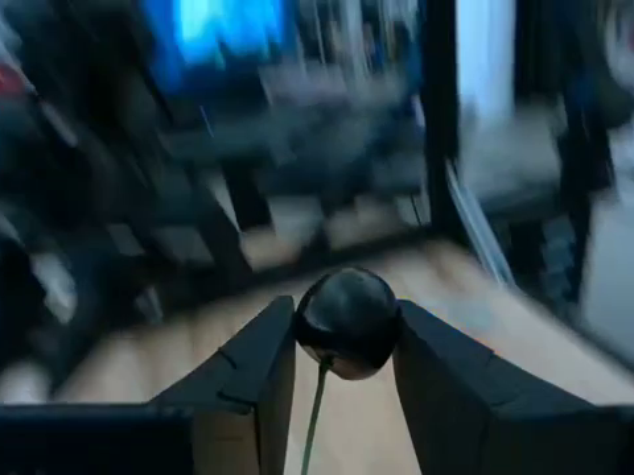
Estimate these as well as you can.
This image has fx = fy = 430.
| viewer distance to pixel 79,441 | 3 cm |
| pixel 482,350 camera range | 8 cm |
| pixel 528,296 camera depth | 47 cm |
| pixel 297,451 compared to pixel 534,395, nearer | pixel 534,395 |
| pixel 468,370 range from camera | 7 cm |
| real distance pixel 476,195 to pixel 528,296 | 14 cm |
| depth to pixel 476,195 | 55 cm |
